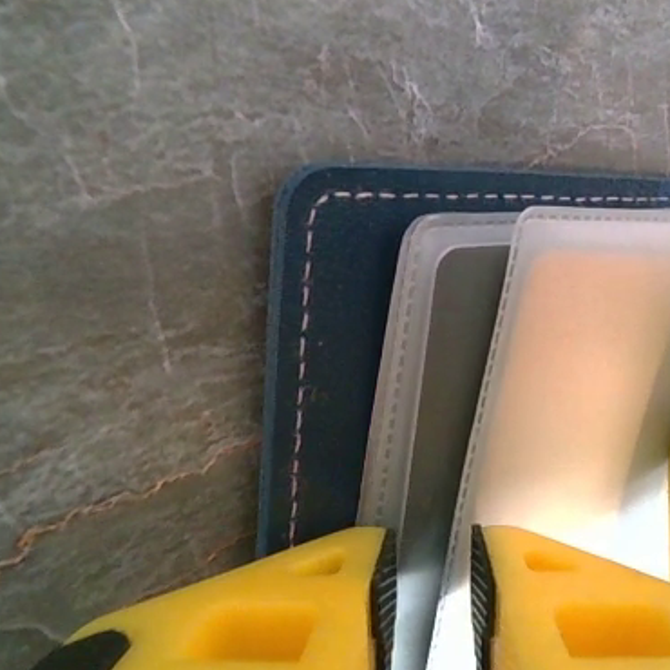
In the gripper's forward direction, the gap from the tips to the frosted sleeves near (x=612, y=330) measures 0.02 m.
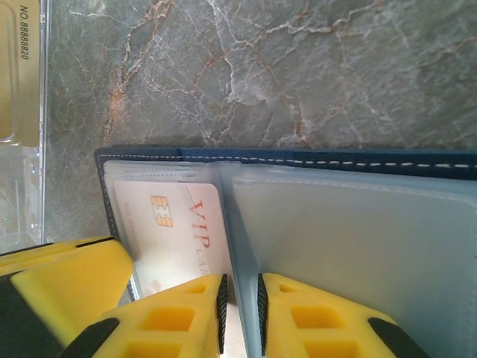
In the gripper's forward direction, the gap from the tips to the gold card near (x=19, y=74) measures 0.08 m.
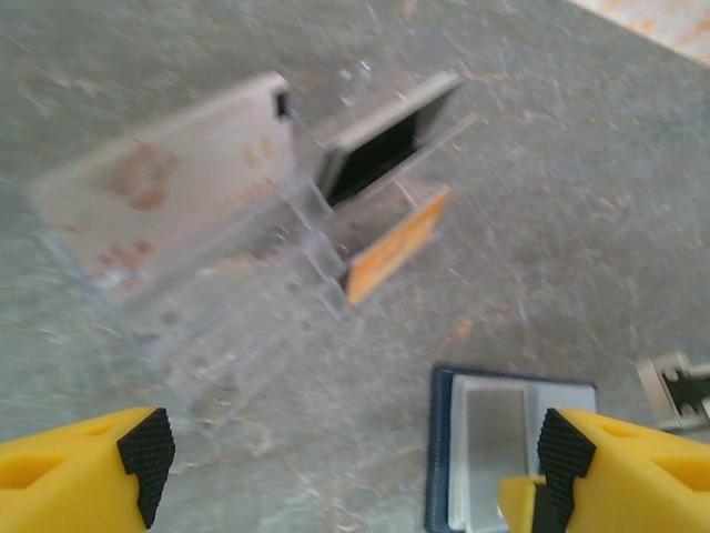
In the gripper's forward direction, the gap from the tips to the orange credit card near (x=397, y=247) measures 0.17 m.
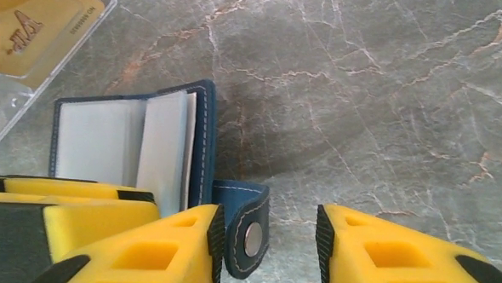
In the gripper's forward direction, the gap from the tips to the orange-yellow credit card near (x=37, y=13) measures 0.14 m.
